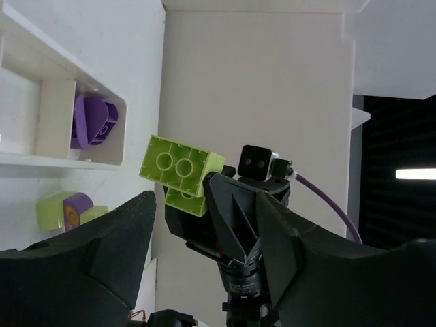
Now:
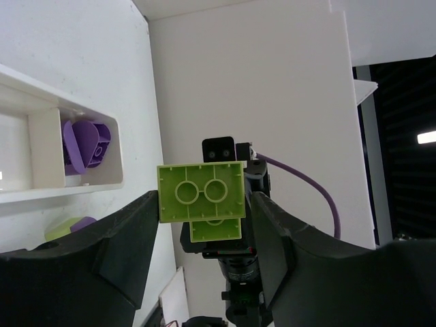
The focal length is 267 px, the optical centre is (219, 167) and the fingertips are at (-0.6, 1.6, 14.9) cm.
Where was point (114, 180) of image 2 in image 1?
[113, 161]
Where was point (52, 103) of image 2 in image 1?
[69, 74]
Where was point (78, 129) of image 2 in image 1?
[89, 104]
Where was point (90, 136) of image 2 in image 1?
[99, 114]
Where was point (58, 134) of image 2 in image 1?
[71, 106]
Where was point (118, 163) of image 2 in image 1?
[120, 145]
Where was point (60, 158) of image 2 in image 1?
[68, 130]
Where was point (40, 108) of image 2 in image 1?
[57, 76]
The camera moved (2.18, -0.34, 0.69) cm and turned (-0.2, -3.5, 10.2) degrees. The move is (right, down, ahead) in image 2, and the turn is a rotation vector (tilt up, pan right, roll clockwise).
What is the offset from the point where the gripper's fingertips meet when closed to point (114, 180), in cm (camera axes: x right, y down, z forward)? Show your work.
Same point in image 1: (113, 161)
Lens distortion: small
Corrected for the turn = (113, 161) rotated by (0.2, 3.5, -10.2) degrees = (132, 177)
Parallax in x = 132 - 114 = 18 px
Pixels from centre = 132 - 219 = -87 px
Depth = (focal length * move right - pixels from centre * move ahead) / parallax = (267 * 2.18 - (-87) * 0.69) / 18 = (582.06 - (-60.03)) / 18 = 642.09 / 18 = 35.7 cm
Right of the camera = (x - centre x) * depth / focal length = (114 - 219) * 35.7 / 267 = -14.0 cm
Down from the camera = (y - centre y) * depth / focal length = (180 - 167) * 35.7 / 267 = 1.7 cm
Offset = (right, down, depth) - fingertips = (-14.0, 1.7, 35.7) - (-0.6, 1.6, 14.9) = (-13.4, 0.1, 20.8) cm
If I closed now, would that point be between the fingertips? no
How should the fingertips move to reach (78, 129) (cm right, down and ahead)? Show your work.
Same point in image 1: (89, 104)
Lens distortion: small
Corrected for the turn = (89, 104) rotated by (0.2, 3.5, -10.2) degrees = (100, 127)
Parallax in x = 100 - 78 = 22 px
Pixels from centre = 100 - 219 = -119 px
Depth = (focal length * move right - pixels from centre * move ahead) / parallax = (267 * 2.18 - (-119) * 0.69) / 22 = (582.06 - (-82.11)) / 22 = 664.17 / 22 = 30.2 cm
Right of the camera ≈ -16.1 cm
Down from the camera ≈ -4.4 cm
Offset = (right, down, depth) - fingertips = (-16.1, -4.4, 30.2) - (-0.6, 1.6, 14.9) = (-15.5, -6.0, 15.3) cm
If I closed now, would that point be between the fingertips? no
